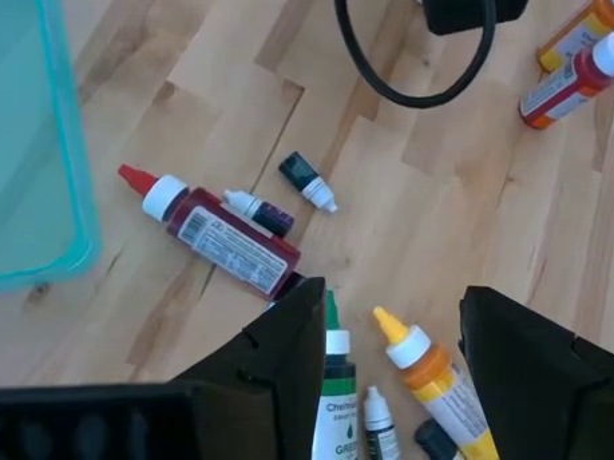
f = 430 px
[request] How much do I need to move up or down, in my own frame, to center the gripper on the orange bottle seen at (438, 381), in millimeters?
[reply] 128 mm down
[request] Which of the red bottle seen at (226, 238) and the translucent teal tray seen at (12, 232) is closer to the fingertips?
[reply] the red bottle
[request] What is the two-direction offset between the gripper axis and the green bottle seen at (336, 427), in millimeters?
[reply] 23 mm left and 137 mm down
[request] Should the end effector go left or right so it's aligned with the orange bottle seen at (438, 381)?
[reply] right
[request] How far does the arm still need to advance before the fingertips are even with the orange bottle seen at (438, 381), in millimeters?
[reply] 122 mm
[request] In the approach direction, what's the distance between the fingertips and the green bottle seen at (336, 427), in millimeters?
[reply] 94 mm
